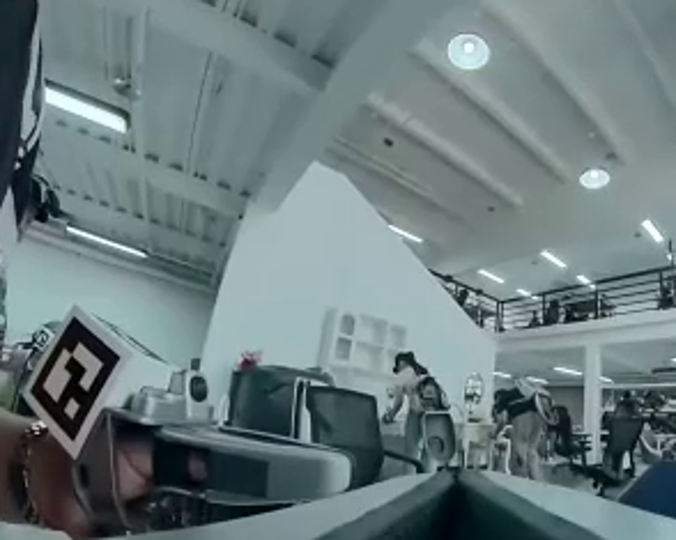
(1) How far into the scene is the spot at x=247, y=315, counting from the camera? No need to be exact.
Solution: 10 feet.
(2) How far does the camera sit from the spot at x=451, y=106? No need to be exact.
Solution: 19 feet.
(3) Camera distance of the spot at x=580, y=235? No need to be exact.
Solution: 21 feet.
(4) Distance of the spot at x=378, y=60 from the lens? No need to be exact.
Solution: 5 feet.
